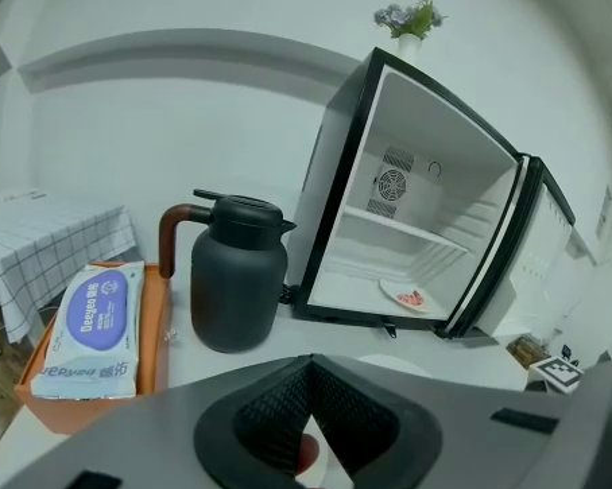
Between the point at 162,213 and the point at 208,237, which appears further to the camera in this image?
the point at 162,213

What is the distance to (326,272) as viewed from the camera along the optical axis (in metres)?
0.484

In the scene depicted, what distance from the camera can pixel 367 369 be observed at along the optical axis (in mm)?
84

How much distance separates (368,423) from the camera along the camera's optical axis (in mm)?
60

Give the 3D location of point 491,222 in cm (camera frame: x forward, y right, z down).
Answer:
(37.4, 42.6, -5.5)

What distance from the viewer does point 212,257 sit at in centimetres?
22.4

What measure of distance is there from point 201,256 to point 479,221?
1.895 ft

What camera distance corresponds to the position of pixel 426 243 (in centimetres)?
57.0

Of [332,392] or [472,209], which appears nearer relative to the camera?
[332,392]

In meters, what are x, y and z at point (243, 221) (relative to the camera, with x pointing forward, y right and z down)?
(0.224, -0.070, -0.026)

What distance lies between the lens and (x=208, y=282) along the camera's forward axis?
0.748 feet

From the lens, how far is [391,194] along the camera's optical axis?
52.8cm

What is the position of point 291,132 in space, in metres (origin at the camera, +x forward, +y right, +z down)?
(0.788, -0.058, -0.464)

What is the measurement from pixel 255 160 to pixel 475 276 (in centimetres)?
84.9

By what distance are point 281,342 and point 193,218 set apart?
0.796ft

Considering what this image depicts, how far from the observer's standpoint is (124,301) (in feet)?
0.594

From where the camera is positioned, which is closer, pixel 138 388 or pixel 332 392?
pixel 332 392

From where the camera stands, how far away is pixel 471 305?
396mm

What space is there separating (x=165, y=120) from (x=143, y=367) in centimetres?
97.1

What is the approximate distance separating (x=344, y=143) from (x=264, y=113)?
64.9 cm

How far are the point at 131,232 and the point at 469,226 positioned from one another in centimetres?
120.7

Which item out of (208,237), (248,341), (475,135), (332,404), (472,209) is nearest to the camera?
(332,404)

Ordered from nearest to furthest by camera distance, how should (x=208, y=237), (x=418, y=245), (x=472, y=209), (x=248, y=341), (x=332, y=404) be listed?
(x=332, y=404), (x=208, y=237), (x=248, y=341), (x=472, y=209), (x=418, y=245)
